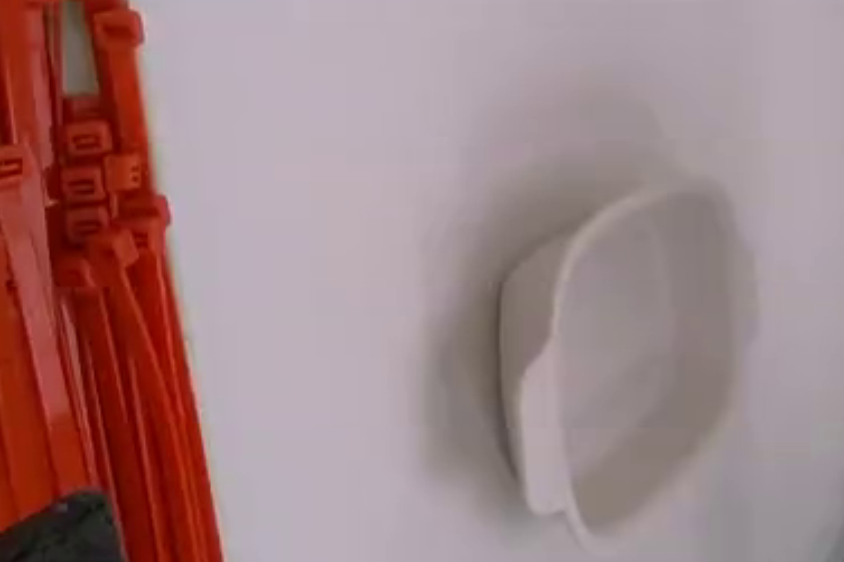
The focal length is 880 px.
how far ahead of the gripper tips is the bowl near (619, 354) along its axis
0.298 meters

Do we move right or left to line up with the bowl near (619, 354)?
right

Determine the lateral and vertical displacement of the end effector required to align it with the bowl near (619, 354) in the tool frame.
0.038 meters right and 0.186 meters down

